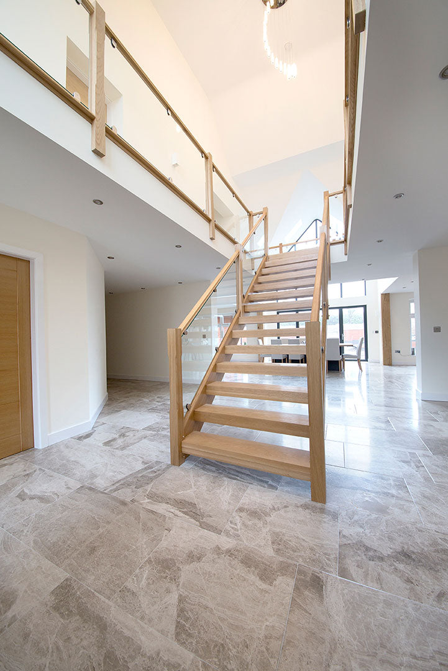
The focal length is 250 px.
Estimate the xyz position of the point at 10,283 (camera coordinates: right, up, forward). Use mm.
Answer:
(-2340, 568, 2723)

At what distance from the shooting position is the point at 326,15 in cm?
551

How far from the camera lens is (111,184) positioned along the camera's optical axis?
2.43m

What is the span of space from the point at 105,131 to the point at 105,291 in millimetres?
6076

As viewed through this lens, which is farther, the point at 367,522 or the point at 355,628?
the point at 367,522

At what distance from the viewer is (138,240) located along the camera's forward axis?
3.85 meters

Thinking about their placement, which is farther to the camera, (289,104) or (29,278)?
(289,104)

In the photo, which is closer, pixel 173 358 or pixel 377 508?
pixel 377 508

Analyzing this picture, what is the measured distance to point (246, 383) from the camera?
257cm

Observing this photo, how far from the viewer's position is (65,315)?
3221mm

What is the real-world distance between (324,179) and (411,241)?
559 centimetres

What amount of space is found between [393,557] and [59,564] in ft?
5.87

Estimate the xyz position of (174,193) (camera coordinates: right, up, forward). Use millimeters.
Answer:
(-655, 1895, 3320)

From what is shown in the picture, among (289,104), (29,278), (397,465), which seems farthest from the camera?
(289,104)

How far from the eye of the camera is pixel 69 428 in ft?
10.4

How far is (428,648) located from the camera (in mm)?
937

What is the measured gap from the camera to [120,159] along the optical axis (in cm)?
246

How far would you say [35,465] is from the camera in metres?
2.46

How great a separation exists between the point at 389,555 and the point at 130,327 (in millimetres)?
7800

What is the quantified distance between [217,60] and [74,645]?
32.4ft

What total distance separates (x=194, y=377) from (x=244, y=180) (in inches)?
339

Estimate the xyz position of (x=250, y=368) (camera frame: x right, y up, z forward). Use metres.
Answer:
(0.28, -0.35, 2.64)

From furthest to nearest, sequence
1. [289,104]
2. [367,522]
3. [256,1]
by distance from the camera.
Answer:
[289,104], [256,1], [367,522]
